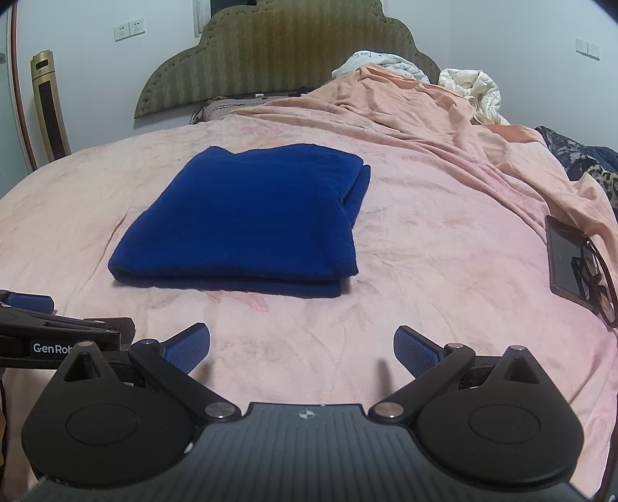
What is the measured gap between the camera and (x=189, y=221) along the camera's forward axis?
0.242m

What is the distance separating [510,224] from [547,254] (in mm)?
62

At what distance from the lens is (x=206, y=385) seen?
15.2 cm

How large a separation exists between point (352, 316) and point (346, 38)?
5.891 feet

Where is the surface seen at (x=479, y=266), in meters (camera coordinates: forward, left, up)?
(0.229, -0.159, -0.008)

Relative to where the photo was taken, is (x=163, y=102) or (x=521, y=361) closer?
(x=521, y=361)

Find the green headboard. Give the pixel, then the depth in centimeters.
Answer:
(286, 58), 132.2 centimeters

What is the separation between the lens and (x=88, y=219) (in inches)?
12.41

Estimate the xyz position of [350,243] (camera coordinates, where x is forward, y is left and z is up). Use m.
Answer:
(0.213, -0.034, 0.011)

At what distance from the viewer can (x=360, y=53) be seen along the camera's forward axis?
76.0cm

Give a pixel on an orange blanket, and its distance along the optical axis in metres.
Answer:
[406, 108], 0.616 metres

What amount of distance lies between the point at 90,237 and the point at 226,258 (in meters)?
0.218

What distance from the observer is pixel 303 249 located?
0.721 ft

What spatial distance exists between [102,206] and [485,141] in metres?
0.667

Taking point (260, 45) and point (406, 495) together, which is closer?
point (406, 495)

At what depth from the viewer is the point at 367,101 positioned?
0.662 m

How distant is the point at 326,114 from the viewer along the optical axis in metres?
0.587

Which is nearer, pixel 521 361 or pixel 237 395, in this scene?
pixel 521 361

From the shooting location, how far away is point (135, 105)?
3.883 feet

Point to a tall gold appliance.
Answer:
(48, 104)
